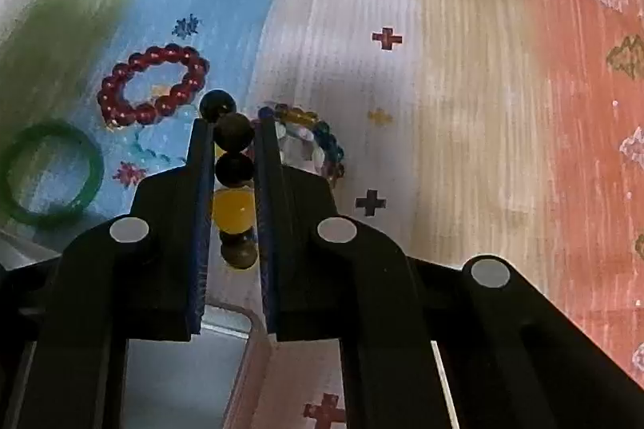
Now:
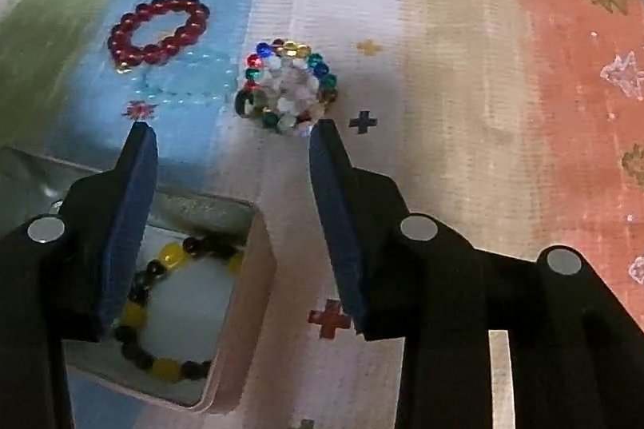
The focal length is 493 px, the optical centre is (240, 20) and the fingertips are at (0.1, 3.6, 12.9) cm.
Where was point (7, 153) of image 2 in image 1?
out of view
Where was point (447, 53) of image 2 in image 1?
[463, 126]
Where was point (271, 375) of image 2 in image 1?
out of view
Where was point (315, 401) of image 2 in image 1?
out of view
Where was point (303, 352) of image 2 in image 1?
out of view
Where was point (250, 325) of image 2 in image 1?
[243, 427]
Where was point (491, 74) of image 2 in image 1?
[508, 151]
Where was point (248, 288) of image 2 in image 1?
[247, 381]
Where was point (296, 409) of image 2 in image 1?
out of view
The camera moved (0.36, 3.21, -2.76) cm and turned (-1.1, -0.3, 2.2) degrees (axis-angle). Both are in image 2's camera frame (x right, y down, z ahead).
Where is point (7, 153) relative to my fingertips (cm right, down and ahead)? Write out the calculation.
Match in image 1: out of view, so can't triangulate
Depth ~ 22.5 cm
Right of the camera ~ -11.9 cm
Down from the camera ~ 6.8 cm
Offset = (right, down, depth) - fingertips = (-11.9, 6.8, 22.5) - (0.1, 3.6, 12.9) = (-12.0, 3.2, 9.6) cm
Between the fingers? no
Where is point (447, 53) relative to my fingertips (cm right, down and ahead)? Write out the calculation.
Match in image 1: (463, 126)
Lens distortion: too large to triangulate
Depth ~ 29.7 cm
Right of the camera ~ 13.3 cm
Down from the camera ~ 2.1 cm
Offset = (right, down, depth) - fingertips = (13.3, 2.1, 29.7) - (0.1, 3.6, 12.9) = (13.2, -1.5, 16.8) cm
Between the fingers? no
